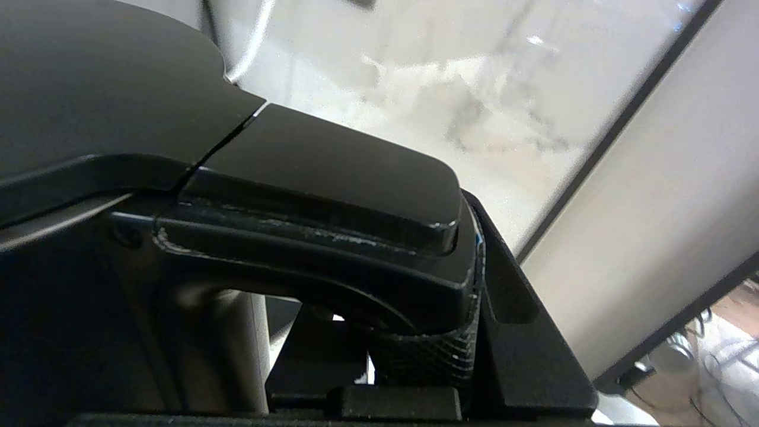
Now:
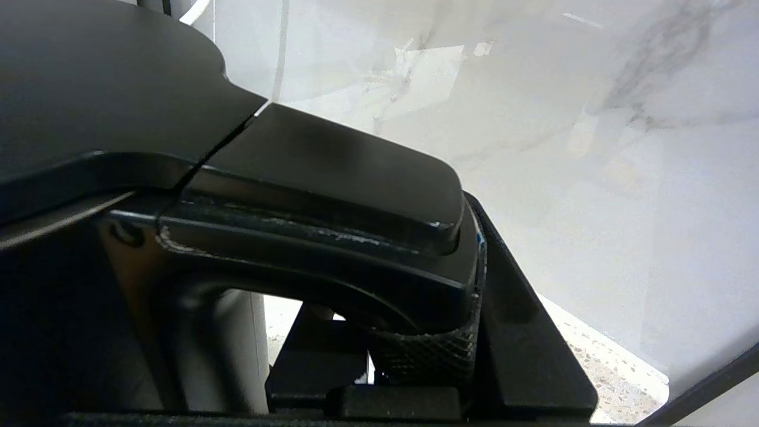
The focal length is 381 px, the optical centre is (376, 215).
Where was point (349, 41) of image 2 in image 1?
[334, 87]
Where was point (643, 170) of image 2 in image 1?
[470, 166]
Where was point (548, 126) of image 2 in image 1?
[430, 141]
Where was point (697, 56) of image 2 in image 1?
[482, 115]
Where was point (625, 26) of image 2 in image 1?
[455, 98]
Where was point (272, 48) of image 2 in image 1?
[290, 85]
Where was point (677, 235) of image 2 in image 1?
[487, 198]
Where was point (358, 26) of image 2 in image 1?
[339, 80]
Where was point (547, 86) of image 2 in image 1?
[428, 122]
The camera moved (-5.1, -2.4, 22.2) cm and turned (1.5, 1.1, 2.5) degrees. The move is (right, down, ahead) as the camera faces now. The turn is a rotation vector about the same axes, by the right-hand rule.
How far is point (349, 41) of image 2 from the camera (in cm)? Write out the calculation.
Match in image 1: (334, 87)
Lens distortion: small
Without the rotation = (334, 87) rotated by (-1.5, -1.1, -2.5) degrees = (322, 100)
Disparity in y = 100 - 41 = 59 px
Pixels from centre = 100 - 215 = -115 px
Depth = (focal length * move down - pixels from centre * move ahead) / disparity = (381 * (-2.4) - (-115) * 22.2) / 59 = (-914.4 - (-2553)) / 59 = 1638.6 / 59 = 27.8 cm
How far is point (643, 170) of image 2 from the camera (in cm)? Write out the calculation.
Match in image 1: (470, 166)
Lens distortion: small
Without the rotation = (470, 166) rotated by (-1.5, -1.1, -2.5) degrees = (460, 172)
Disparity in x = 460 - 643 = -183 px
Pixels from centre = 460 - 376 = 84 px
Depth = (focal length * move right - pixels from centre * move ahead) / disparity = (381 * (-5.1) - 84 * 22.2) / (-183) = (-1943.1 - 1864.8) / (-183) = -3807.9 / (-183) = 20.8 cm
